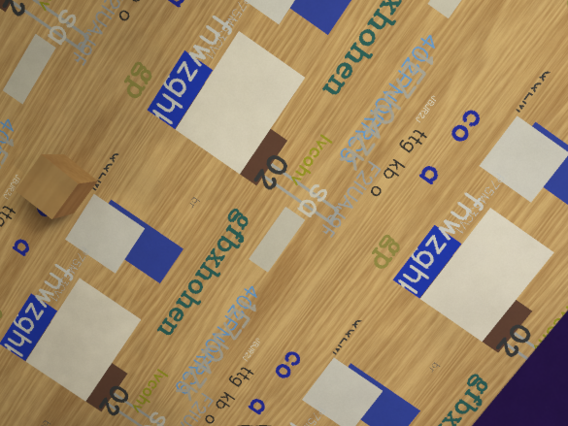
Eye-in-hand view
Query: How far back from the lens is the cube at pixel (x=56, y=185), in m? Round it.
Result: approximately 0.25 m
Query: Can you tell how far the spot at pixel (x=404, y=88) is from the camera, in m? Round it.
Result: approximately 0.27 m
Query: Range to the spot at pixel (x=248, y=237), in m? Round it.
Result: approximately 0.28 m
Query: Quick one: depth of the spot at pixel (x=47, y=289), in m? Round it.
Result: approximately 0.29 m
